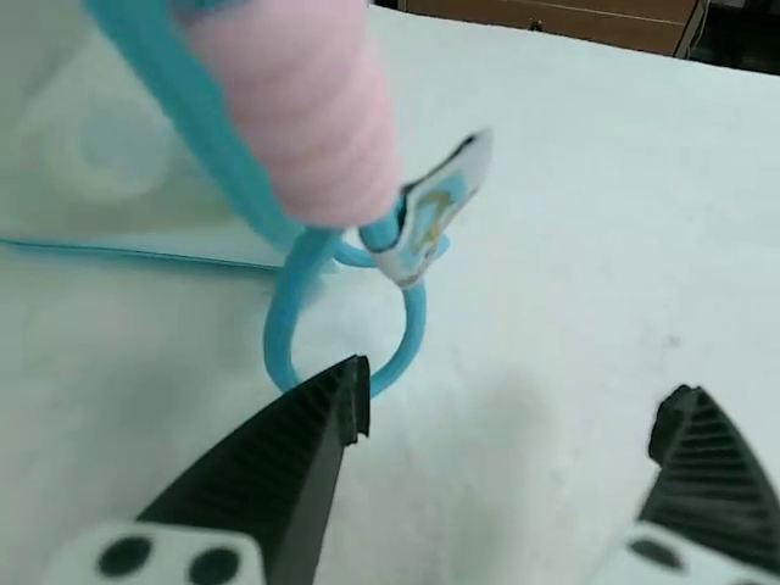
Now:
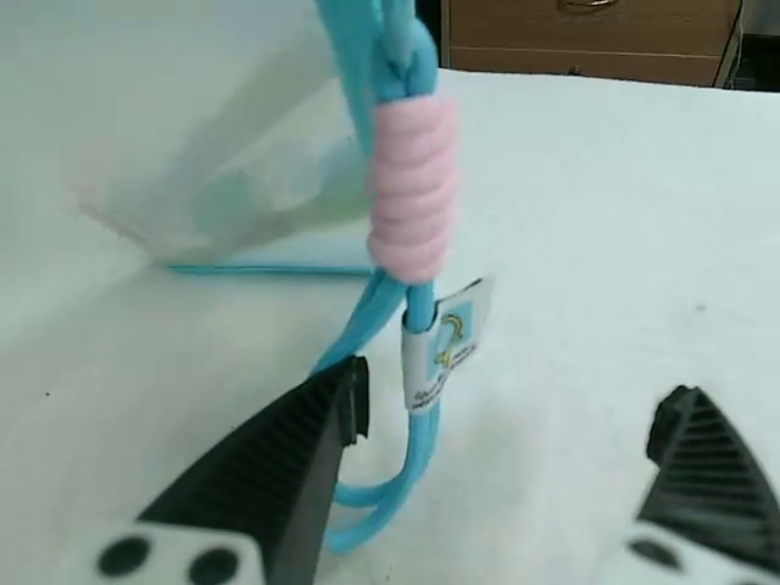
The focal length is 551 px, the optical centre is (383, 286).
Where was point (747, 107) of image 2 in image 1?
[735, 88]
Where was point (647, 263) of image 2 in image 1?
[615, 275]
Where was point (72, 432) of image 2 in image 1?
out of view
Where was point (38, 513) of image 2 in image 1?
out of view
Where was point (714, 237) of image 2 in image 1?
[694, 246]
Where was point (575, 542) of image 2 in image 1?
out of view
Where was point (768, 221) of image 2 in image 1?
[755, 230]
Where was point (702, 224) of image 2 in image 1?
[680, 229]
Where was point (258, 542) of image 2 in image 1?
on the gripper
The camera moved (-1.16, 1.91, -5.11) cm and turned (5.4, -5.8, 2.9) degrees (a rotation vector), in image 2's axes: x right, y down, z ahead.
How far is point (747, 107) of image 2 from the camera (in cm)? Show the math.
Same point in image 1: (735, 88)
Lens distortion: small
Corrected for the turn = (735, 88) rotated by (-5.4, 5.8, -2.9) degrees = (796, 114)
Parallax in x = 796 − 747 = 49 px
Pixels from centre = 796 − 383 = 413 px
Depth = (focal length × move right − pixels from centre × move ahead) ÷ parallax = (551 × (-1.16) − 413 × (-5.11)) ÷ 49 = (-639.16 − (-2110.43)) ÷ 49 = 1471.27 ÷ 49 = 30.0 cm
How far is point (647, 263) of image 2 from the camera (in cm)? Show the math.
Same point in image 1: (615, 275)
Lens distortion: small
Corrected for the turn = (615, 275) rotated by (-5.4, 5.8, -2.9) degrees = (685, 314)
Parallax in y = 314 − 263 = 51 px
Pixels from centre = 314 − 286 = 28 px
Depth = (focal length × move down − pixels from centre × move ahead) ÷ parallax = (551 × 1.91 − 28 × (-5.11)) ÷ 51 = (1052.41 − (-143.08)) ÷ 51 = 1195.49 ÷ 51 = 23.4 cm
